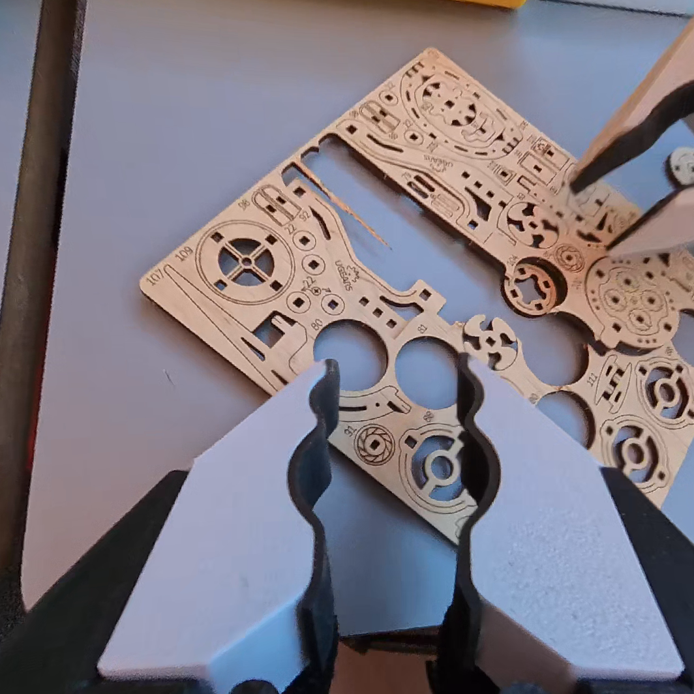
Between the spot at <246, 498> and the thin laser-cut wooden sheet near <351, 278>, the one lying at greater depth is the thin laser-cut wooden sheet near <351, 278>.
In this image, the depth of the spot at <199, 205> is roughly 19.2 cm.
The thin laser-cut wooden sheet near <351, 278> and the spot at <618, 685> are 15.1 cm apart.
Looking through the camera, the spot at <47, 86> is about 21.4 cm away.
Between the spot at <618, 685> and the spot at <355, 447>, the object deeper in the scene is the spot at <355, 447>.
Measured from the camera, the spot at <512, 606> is 6.4 cm away.
